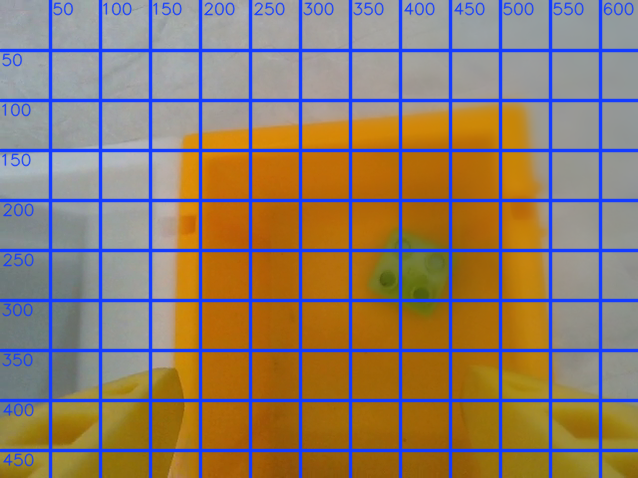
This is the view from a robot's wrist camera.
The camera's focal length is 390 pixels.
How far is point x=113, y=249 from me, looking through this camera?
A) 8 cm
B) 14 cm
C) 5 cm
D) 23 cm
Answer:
D)
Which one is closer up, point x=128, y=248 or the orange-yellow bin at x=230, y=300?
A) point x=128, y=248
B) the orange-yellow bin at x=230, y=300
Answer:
B)
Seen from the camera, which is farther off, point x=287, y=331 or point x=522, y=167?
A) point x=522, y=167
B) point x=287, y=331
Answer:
B)
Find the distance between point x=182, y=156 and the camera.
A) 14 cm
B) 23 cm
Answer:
A)
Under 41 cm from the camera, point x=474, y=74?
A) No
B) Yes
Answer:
B)
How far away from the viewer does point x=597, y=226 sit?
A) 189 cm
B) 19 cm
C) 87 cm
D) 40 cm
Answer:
B)
